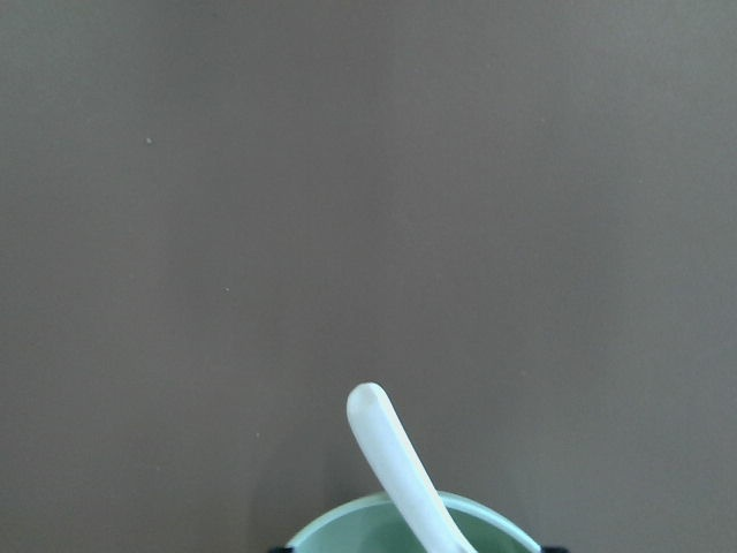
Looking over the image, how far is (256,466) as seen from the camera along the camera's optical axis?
0.878 ft

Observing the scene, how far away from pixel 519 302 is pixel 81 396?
23.7 cm

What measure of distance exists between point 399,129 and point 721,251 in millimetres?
158

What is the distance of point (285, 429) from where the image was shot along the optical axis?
0.874 ft

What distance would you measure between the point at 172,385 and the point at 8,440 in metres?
0.10

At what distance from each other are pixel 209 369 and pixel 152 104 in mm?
151

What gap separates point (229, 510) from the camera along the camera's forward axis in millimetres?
268

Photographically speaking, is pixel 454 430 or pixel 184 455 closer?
pixel 454 430

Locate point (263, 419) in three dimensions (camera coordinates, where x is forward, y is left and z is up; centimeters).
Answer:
(26.9, 5.4, -7.3)

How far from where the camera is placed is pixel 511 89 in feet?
0.85

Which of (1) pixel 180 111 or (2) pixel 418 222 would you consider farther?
(1) pixel 180 111

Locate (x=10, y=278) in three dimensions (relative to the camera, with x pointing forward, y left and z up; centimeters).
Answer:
(30.5, 20.6, -0.2)

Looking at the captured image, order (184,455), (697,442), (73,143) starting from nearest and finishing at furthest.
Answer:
1. (697,442)
2. (184,455)
3. (73,143)

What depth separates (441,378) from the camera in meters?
0.25

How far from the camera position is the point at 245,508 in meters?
0.27

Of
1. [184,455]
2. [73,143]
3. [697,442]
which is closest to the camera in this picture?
[697,442]

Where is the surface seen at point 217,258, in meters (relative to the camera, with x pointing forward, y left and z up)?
(0.281, 0.081, 0.009)

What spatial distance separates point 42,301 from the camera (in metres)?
0.30

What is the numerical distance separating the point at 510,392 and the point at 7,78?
339mm

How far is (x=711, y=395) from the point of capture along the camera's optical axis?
0.23 meters

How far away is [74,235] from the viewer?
0.983 feet

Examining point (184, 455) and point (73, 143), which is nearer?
point (184, 455)

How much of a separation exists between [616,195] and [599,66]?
0.06 m
